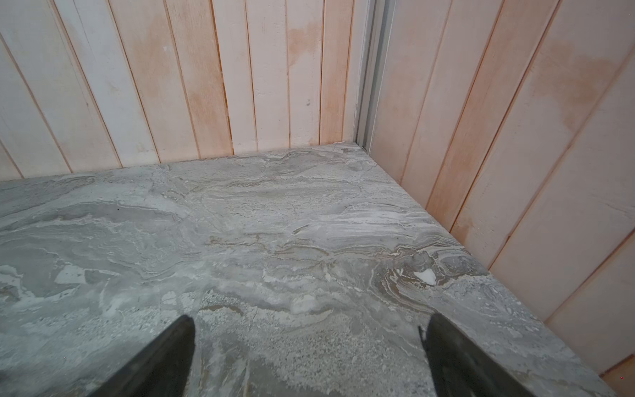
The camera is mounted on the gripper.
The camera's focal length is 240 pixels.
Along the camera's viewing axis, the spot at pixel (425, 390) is 17.8 cm out.
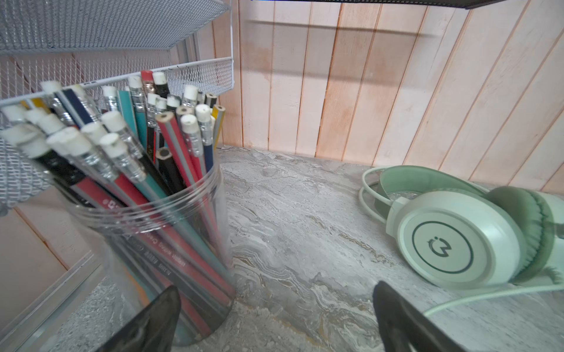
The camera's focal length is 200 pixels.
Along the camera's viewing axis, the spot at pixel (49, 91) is 9.3 cm out.
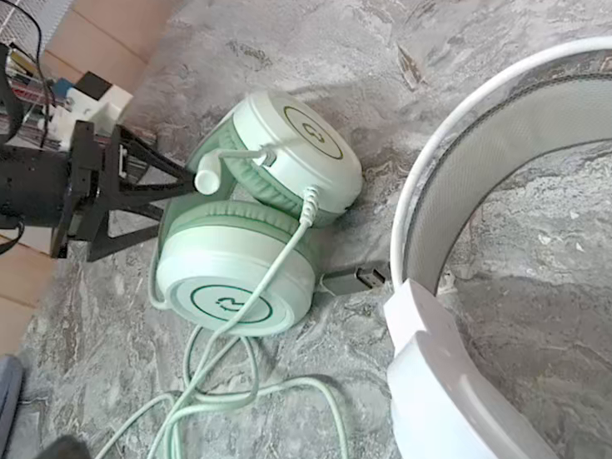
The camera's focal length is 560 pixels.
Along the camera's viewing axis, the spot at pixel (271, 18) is 60.6 cm out.
